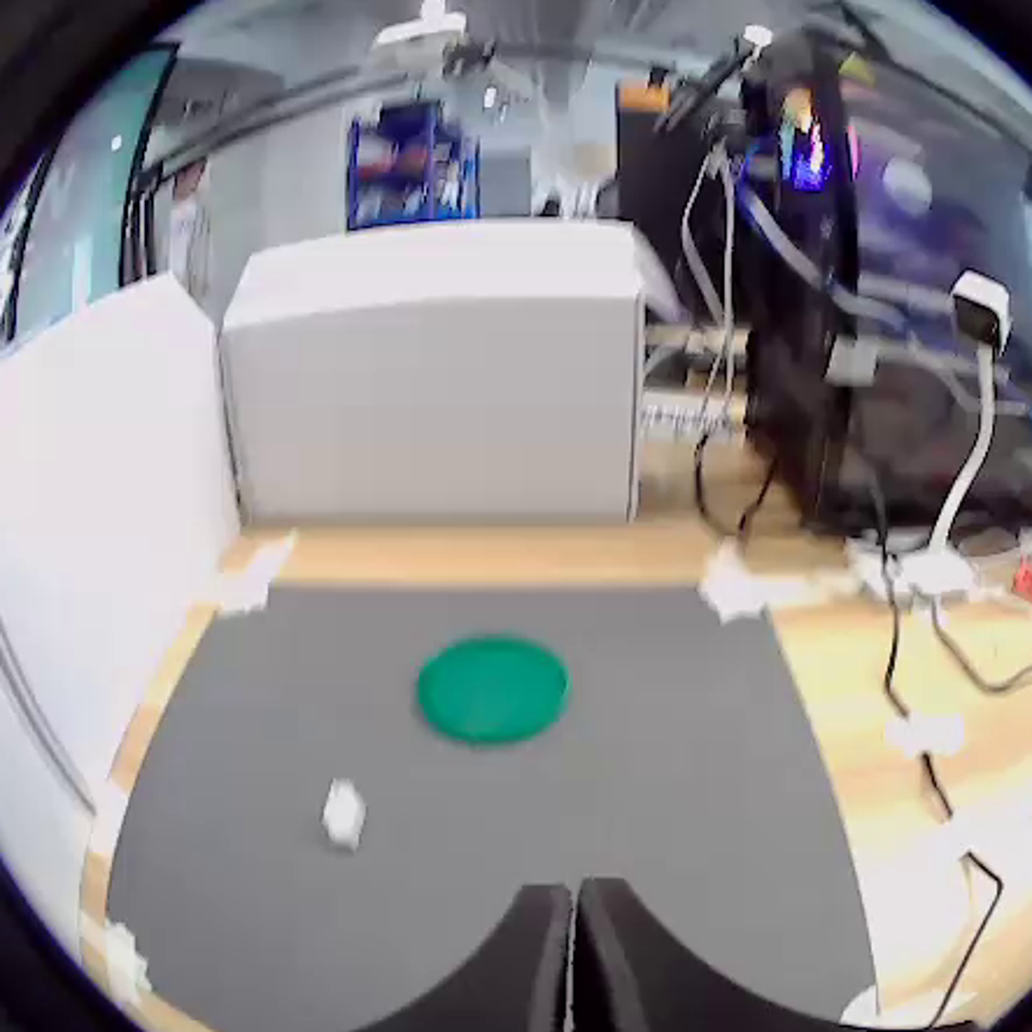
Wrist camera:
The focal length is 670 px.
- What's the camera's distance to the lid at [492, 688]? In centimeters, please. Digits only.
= 35.9
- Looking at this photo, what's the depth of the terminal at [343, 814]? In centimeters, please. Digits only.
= 25.8
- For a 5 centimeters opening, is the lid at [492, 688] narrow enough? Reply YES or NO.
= NO
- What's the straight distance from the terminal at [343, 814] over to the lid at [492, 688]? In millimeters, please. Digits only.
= 126
